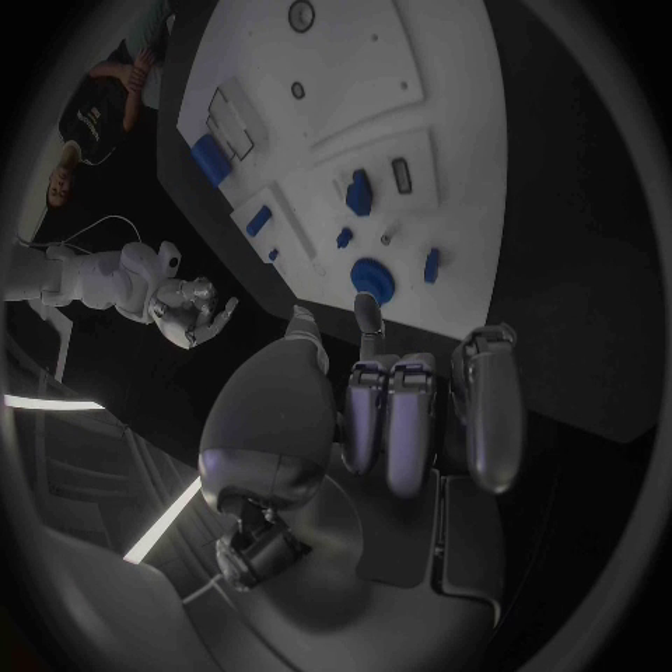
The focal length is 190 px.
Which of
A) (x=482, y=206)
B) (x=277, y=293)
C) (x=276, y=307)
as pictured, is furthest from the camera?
(x=276, y=307)

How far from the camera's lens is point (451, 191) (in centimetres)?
11.2

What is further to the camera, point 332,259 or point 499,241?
point 332,259

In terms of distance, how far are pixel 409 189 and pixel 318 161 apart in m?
0.091

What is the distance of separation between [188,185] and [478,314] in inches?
23.12

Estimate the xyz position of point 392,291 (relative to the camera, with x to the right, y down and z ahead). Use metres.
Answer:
(0.068, -0.045, 0.227)

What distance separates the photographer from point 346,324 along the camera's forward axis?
41.1cm

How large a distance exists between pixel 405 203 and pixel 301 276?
25.0cm

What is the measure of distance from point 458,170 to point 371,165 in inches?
2.63

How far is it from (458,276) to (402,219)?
0.074 meters

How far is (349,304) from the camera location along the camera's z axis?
33.4 cm

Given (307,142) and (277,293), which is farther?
(277,293)

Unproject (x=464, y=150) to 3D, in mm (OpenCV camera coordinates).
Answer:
(84, -100, 86)

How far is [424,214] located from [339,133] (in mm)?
92

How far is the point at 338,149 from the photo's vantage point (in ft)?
0.439

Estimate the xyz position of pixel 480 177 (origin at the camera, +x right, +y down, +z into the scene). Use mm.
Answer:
(100, -90, 91)

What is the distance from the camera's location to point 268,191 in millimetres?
197

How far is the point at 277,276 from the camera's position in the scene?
16.61 inches

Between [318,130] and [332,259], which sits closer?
[318,130]

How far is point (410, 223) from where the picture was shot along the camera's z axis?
15.6 centimetres

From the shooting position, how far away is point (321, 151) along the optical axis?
143 mm

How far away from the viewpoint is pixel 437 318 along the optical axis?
8.99 inches

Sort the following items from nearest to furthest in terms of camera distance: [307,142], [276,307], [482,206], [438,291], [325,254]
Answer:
[482,206], [307,142], [438,291], [325,254], [276,307]
